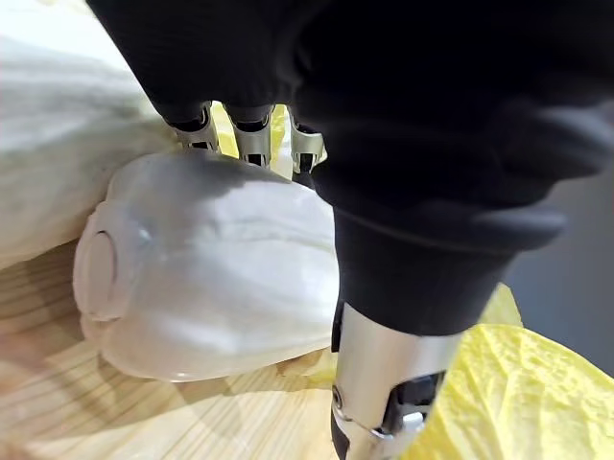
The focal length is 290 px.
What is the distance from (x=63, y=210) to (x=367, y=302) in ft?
0.41

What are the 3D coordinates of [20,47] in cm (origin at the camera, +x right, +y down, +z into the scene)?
(-10.4, -6.8, 9.9)

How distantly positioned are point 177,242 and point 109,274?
1.00 inches

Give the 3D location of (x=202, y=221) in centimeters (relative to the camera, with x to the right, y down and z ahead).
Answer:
(-4.3, -0.7, 11.2)

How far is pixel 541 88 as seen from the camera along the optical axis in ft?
0.15

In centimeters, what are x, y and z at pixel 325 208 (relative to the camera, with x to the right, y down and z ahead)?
(0.5, -1.4, 13.4)

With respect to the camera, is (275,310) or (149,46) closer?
(149,46)

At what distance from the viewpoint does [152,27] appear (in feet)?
0.23

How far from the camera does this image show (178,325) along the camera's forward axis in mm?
104

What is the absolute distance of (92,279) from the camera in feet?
0.35

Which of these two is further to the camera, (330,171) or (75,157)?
(75,157)

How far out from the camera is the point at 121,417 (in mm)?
98

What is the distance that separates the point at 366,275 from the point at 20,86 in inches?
5.22

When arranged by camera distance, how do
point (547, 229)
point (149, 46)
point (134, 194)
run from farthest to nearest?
point (134, 194)
point (149, 46)
point (547, 229)

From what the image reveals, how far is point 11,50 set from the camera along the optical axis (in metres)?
0.10

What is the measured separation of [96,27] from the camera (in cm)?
11.2

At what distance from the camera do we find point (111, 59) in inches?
4.56

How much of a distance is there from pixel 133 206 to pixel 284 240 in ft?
0.19

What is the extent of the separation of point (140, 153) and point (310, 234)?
3.37 inches

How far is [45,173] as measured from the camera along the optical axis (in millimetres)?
106

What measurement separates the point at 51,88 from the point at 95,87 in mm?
14

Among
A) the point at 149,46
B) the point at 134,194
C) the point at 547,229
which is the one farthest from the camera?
the point at 134,194

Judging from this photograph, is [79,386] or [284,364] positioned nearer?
[79,386]
